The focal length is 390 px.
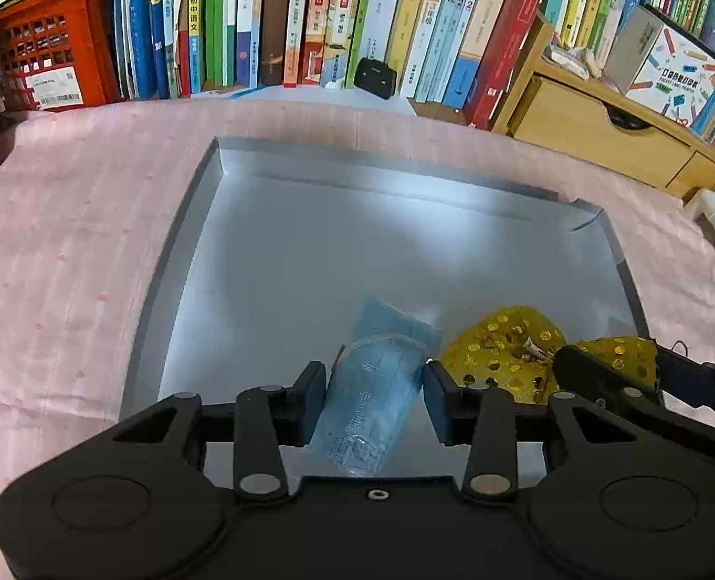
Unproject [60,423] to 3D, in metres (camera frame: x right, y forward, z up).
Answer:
(-0.160, 0.156, -0.073)

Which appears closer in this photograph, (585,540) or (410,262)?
(585,540)

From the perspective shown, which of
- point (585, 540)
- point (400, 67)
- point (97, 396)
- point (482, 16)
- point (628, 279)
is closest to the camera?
point (585, 540)

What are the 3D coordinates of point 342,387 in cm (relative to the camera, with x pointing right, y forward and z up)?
(-0.5, 13.6, -3.4)

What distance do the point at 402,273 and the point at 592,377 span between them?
131mm

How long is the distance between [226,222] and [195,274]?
4.1cm

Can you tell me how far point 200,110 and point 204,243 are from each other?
0.478 ft

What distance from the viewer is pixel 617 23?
26.4 cm

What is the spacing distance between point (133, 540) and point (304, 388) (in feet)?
0.231

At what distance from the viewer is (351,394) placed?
135mm

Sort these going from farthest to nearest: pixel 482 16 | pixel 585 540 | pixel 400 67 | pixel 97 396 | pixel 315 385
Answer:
pixel 400 67 > pixel 482 16 > pixel 97 396 > pixel 315 385 > pixel 585 540

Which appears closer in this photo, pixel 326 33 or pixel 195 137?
pixel 195 137

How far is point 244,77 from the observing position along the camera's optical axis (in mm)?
323

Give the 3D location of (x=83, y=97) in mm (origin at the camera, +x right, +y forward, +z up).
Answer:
(-255, 262, 173)

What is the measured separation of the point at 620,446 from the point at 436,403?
0.059 metres

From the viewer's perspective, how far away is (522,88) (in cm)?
29.9

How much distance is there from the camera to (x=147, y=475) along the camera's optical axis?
58 millimetres

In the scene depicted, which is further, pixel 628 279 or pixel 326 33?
pixel 326 33

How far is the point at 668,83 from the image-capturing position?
0.260m

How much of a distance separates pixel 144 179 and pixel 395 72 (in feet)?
0.807

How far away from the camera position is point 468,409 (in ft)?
0.318

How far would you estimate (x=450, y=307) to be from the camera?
0.752 ft

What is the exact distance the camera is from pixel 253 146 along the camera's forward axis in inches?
9.36
